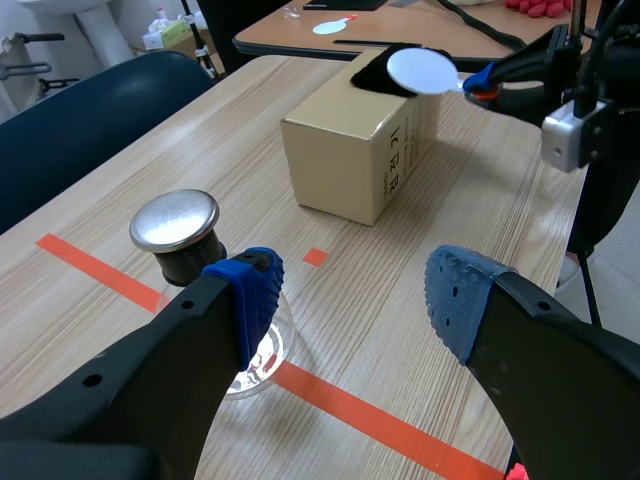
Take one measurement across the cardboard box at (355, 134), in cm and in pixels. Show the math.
True size ≈ 13.9 cm
Opposite edges: (304, 204), (385, 95)
Size in pixels = √((385 − 304)² + (204 − 95)²) = 136 px
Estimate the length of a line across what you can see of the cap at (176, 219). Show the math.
True size ≈ 4.8 cm
Opposite edges: (131, 238), (216, 203)
Size in pixels = √((216 − 131)² + (238 − 203)²) = 92 px
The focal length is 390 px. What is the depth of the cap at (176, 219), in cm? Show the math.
Depth = focal length × true size ÷ size in pixels = 390 × 4.8 ÷ 92 = 20.3 cm
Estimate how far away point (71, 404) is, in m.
0.07
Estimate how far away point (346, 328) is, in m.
0.33
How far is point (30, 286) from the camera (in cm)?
41.9
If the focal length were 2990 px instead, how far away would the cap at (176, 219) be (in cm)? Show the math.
Depth = focal length × true size ÷ size in pixels = 2990 × 4.8 ÷ 92 = 156.0 cm
